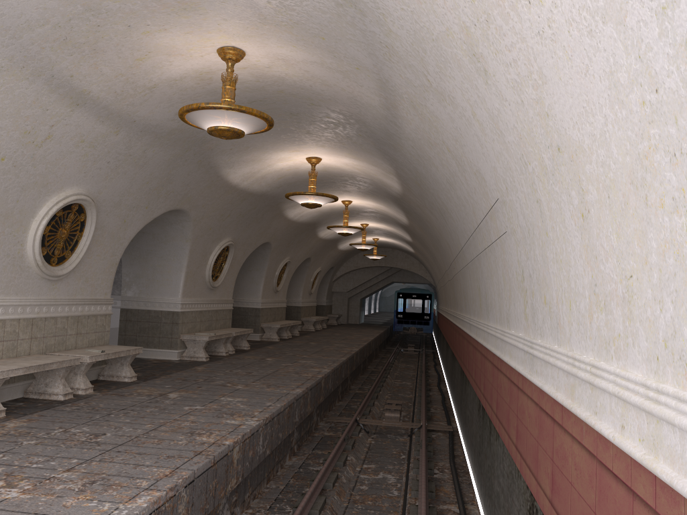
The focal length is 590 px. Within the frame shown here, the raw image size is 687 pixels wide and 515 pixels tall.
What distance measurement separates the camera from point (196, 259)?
1247cm

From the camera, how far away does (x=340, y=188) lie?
46.7 ft

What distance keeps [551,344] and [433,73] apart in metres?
2.10

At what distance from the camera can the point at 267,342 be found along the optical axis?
17.4 metres

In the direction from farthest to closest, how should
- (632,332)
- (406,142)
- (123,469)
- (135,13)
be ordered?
1. (406,142)
2. (135,13)
3. (123,469)
4. (632,332)

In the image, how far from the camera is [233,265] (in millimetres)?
14850

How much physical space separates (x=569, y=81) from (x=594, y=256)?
0.67m

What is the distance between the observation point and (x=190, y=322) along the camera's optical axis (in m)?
12.6

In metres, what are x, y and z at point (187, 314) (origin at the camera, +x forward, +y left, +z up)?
(12.43, 3.26, -1.20)

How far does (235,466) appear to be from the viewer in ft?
18.9

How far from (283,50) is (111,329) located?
26.8 ft

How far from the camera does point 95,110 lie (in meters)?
6.82

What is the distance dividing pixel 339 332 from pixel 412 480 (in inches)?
623

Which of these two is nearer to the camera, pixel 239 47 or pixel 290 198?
pixel 239 47

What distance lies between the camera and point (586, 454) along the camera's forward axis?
98.2 inches

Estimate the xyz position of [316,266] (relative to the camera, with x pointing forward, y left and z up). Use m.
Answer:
(24.82, 1.11, -0.38)

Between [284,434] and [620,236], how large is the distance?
258 inches

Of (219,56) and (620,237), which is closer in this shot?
(620,237)

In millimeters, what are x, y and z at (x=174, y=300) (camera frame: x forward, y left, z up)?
(12064, 3421, -877)

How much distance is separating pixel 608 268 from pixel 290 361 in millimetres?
11072

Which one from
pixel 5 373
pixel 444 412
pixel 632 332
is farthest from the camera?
pixel 444 412

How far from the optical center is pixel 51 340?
311 inches

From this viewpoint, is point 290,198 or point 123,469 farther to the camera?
point 290,198
